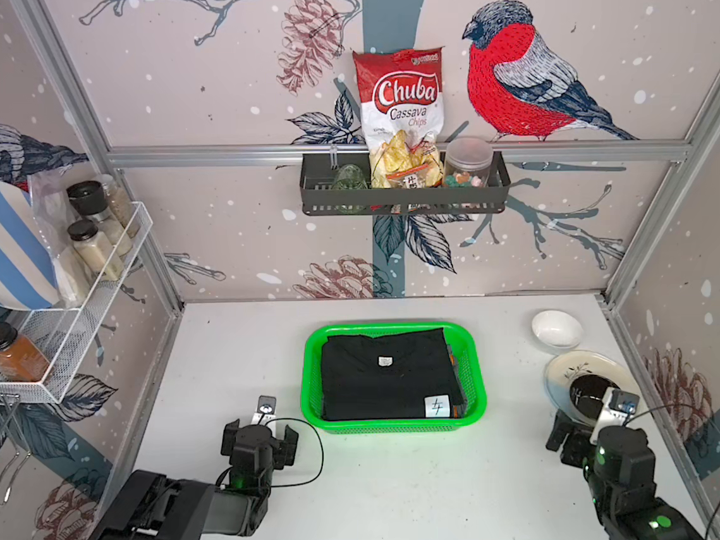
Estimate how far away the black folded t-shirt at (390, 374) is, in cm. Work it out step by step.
Edge pixels: (320, 374), (461, 374)
Actual span ≈ 31.0 cm
Apparent span = 461 − 320 = 141 px
Focal length ≈ 460 px
Distance = focal length × actual span ÷ apparent span = 460 × 31.0 ÷ 141 = 101.1 cm
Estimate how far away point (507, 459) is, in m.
0.949
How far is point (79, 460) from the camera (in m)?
0.886
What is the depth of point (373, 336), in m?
1.059
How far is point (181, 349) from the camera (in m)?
1.158
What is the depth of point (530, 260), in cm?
123.2
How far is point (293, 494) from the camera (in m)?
0.905
